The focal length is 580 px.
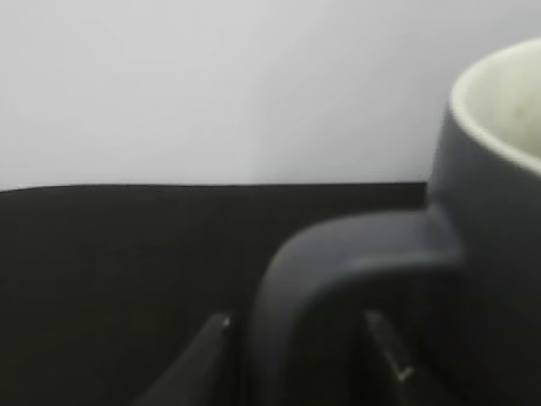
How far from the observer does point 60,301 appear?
0.209 m

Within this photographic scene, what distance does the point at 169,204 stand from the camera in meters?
0.262

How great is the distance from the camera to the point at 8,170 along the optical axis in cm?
28.5

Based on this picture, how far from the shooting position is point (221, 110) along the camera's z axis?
0.256 metres

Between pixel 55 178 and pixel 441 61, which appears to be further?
pixel 55 178

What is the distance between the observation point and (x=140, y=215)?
255 mm

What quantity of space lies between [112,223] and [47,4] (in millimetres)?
92

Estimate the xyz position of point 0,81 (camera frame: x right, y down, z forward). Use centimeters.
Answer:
(-11.8, -5.3, 25.7)

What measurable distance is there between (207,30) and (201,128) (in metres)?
0.046

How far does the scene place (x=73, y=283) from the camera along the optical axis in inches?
8.58

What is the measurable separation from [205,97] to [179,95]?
0.45 inches

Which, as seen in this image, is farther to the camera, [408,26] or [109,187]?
[109,187]

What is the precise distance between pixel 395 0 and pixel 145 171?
13.7cm

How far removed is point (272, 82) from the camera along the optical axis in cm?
24.6

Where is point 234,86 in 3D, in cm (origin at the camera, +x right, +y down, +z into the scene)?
(-1.5, -5.0, 24.9)

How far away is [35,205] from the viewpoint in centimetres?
27.2

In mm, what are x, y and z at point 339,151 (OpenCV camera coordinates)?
(32, -24, 264)

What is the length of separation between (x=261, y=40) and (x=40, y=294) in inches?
5.11

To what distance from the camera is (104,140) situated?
27.0 centimetres

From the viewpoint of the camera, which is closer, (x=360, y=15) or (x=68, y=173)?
(x=360, y=15)

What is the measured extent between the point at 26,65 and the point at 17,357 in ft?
0.420
